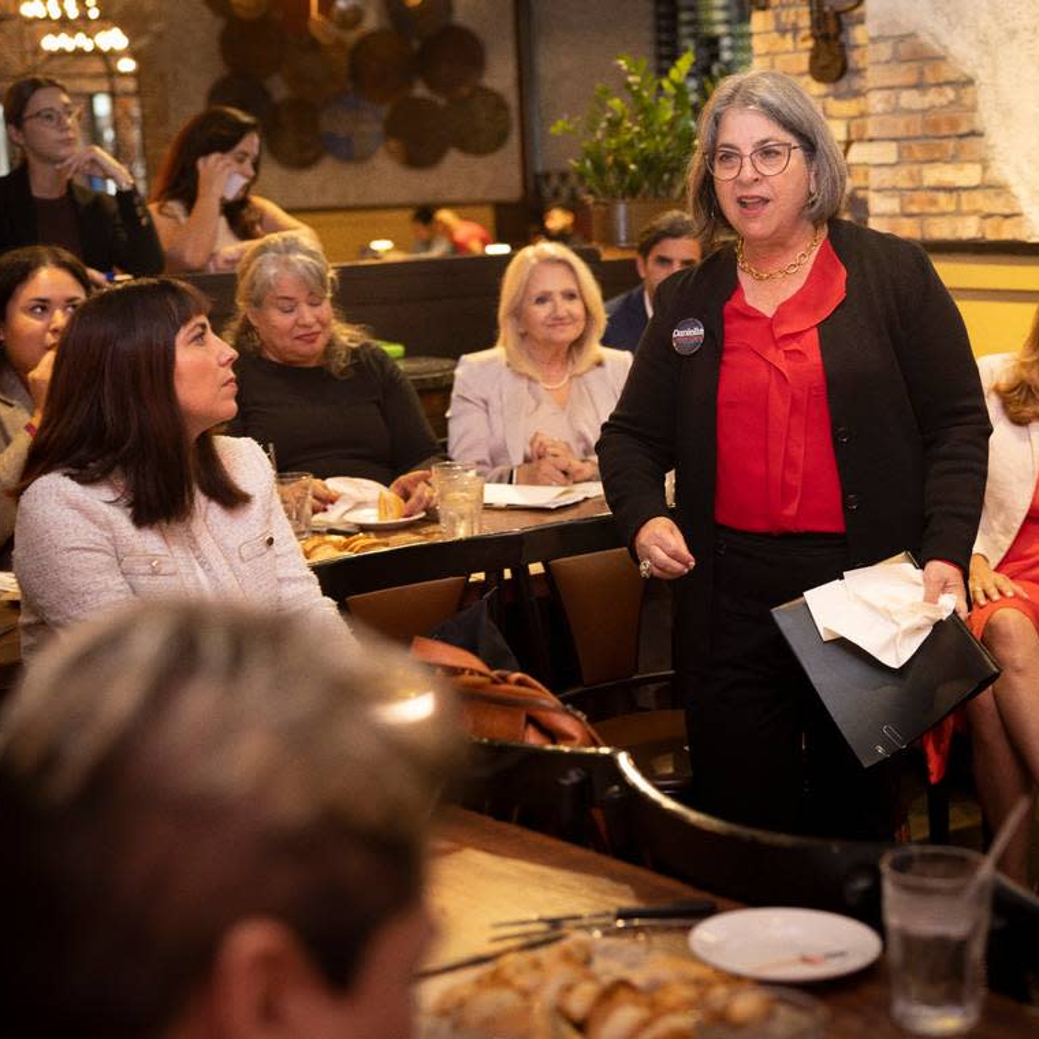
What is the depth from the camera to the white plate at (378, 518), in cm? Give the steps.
Edges: (341, 515), (421, 521)
Real size across the view ≈ 17.9 cm
Size in pixels = √((421 - 341)² + (521 - 515)²) = 80 px
Focal length ≈ 1750 px
Distance from the camera = focal length × real size / size in pixels = 1750 × 17.9 / 80 = 391.6 cm
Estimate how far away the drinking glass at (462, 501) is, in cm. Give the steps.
Edges: (459, 465), (459, 538)
Real size across the view ≈ 15.6 cm
Size in pixels = 538 - 465 = 73 px
Distance from the camera = focal length × real size / size in pixels = 1750 × 15.6 / 73 = 374.0 cm
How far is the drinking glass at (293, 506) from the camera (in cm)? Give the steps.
Edges: (300, 474), (300, 539)
Real size across the view ≈ 14.1 cm
Size in pixels = 539 - 474 = 65 px
Distance from the camera = focal length × real size / size in pixels = 1750 × 14.1 / 65 = 379.6 cm
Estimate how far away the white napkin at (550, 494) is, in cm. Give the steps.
Edges: (482, 496), (602, 494)
Real size across the view ≈ 27.9 cm
Size in pixels = √((602 - 482)² + (496 - 494)²) = 120 px
Distance from the camera = focal length × real size / size in pixels = 1750 × 27.9 / 120 = 406.9 cm
